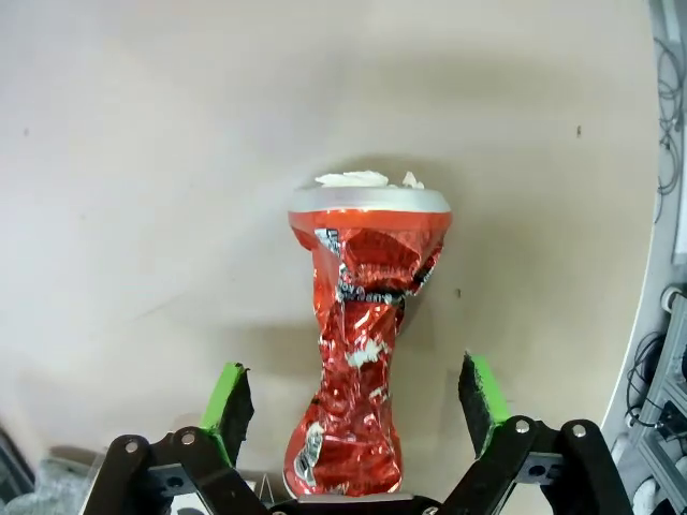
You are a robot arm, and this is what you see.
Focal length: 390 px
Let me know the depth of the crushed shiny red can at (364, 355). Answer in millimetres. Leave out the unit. 108
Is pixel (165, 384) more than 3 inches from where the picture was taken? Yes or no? yes
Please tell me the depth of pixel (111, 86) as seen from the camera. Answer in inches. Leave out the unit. 5.5
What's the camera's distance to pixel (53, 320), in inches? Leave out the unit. 7.1
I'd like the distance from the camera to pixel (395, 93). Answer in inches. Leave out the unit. 5.2
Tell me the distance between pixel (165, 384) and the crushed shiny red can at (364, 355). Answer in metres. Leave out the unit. 0.128
